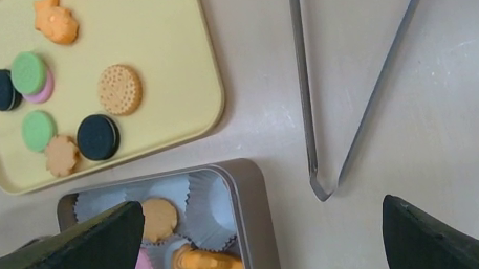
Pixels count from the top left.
Assuming the yellow tray at (157, 25) stays put, should the white paper cup be carried down or up in the picture to reach it?
(a) up
(b) down
(a) up
Please say whether the white paper cup appears left or right of the cookies in the photo.
(a) right
(b) left
(a) right
Holding the yellow tray at (157, 25) in place, would the gripper need a rightward shift to come in line with it?
(a) No
(b) Yes
(a) No
